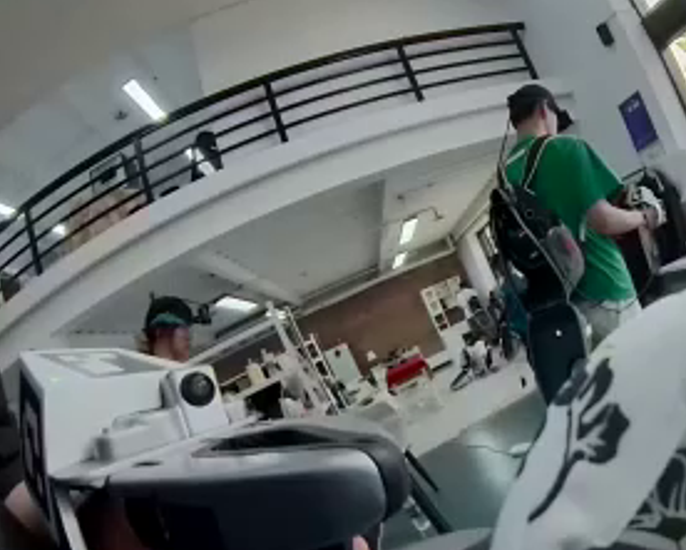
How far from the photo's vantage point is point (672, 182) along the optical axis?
2.02 meters

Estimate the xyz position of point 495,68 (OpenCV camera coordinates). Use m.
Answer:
(1.382, -2.215, 3.563)

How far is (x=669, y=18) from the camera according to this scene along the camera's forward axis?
1968 mm

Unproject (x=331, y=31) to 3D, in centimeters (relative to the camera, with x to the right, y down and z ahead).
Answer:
(-27.6, -239.3, 371.7)

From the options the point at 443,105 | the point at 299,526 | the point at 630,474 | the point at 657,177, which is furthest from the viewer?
the point at 443,105

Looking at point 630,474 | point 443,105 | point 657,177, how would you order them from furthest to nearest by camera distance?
point 443,105 > point 657,177 > point 630,474

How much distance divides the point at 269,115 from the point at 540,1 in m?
2.83

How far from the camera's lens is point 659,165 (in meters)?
2.11

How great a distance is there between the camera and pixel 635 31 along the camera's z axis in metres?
2.23

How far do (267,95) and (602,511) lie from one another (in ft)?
13.43

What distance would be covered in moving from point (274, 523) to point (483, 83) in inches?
166.29

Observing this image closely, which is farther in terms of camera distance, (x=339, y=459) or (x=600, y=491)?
(x=339, y=459)

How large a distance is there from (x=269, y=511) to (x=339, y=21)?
14.604ft

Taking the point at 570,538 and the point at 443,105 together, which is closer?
the point at 570,538

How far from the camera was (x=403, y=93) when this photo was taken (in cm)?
358.4

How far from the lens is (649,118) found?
7.377ft

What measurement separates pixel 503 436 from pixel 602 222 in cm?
205.9

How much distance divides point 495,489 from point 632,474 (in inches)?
88.31

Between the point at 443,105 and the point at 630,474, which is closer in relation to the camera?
the point at 630,474

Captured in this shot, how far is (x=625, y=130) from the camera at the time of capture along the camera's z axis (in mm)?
2579

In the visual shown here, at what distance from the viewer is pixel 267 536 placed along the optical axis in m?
0.11

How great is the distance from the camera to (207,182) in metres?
3.36

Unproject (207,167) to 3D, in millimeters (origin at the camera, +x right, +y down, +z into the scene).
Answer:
(-1274, -975, 3744)
